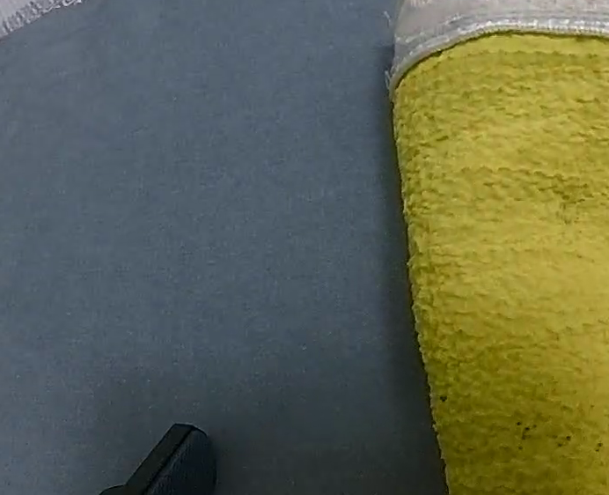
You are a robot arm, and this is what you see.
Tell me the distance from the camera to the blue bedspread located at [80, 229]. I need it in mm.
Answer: 183mm
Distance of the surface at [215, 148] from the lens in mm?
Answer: 172mm
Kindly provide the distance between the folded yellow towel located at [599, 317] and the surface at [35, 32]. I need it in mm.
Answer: 311mm
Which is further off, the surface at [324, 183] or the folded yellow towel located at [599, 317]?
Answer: the surface at [324, 183]
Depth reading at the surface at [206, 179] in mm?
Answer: 168mm
